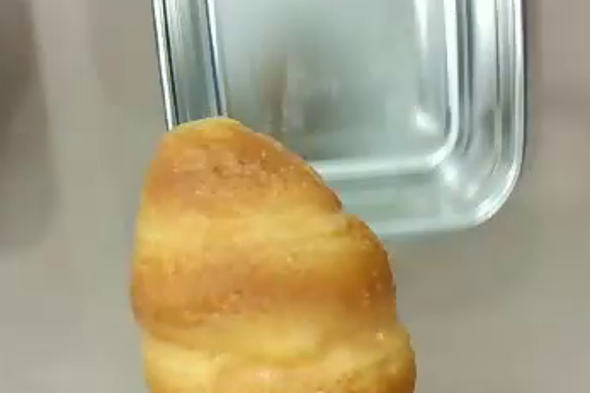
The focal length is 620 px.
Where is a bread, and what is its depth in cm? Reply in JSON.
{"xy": [281, 366], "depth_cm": 8.9}
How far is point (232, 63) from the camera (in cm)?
25.6
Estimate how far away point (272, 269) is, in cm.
9.0
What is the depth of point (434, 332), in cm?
29.9
